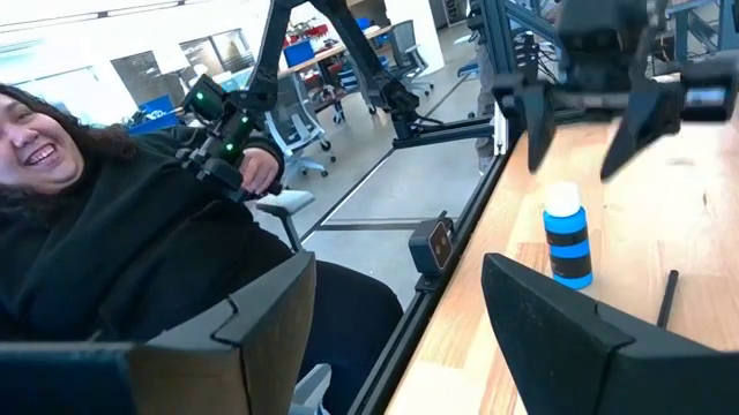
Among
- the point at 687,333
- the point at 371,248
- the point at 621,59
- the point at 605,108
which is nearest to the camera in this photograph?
the point at 687,333

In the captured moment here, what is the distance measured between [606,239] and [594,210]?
0.06 m

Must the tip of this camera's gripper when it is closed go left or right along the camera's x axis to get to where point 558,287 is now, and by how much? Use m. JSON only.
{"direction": "right", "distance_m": 0.031}

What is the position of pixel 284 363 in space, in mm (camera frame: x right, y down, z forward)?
(-17, 34, 79)

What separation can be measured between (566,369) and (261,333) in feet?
0.18

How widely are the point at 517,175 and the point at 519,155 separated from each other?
0.08 metres

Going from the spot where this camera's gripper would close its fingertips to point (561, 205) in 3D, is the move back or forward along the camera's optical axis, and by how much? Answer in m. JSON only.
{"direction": "forward", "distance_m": 0.203}

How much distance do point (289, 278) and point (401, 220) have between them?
2284 mm

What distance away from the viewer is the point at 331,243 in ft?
7.92

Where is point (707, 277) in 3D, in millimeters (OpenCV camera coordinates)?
(282, 60, 308)

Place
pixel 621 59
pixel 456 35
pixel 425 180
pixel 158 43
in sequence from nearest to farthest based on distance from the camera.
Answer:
1. pixel 621 59
2. pixel 425 180
3. pixel 158 43
4. pixel 456 35

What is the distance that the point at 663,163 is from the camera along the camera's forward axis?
471mm

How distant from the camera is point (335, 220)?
2.71m

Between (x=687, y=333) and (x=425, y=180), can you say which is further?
(x=425, y=180)

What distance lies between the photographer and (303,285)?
9.1 cm

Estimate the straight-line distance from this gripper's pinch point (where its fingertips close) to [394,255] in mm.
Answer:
1941

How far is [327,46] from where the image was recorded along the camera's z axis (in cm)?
428.4

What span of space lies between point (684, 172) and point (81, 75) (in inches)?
175.52

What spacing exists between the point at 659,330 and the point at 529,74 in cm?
34.6

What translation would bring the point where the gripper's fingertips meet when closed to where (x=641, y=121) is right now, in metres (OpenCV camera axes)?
(0.199, -0.082, 0.175)

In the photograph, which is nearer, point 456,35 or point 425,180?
point 425,180

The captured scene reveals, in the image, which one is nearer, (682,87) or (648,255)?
(682,87)

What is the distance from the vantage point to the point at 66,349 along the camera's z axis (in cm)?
3.5

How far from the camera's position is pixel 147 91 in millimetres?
3663

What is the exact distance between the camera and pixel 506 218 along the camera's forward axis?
48.7 cm

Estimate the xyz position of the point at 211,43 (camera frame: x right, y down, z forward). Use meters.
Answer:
(-1.637, -1.711, 3.936)

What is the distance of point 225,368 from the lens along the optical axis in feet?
0.18
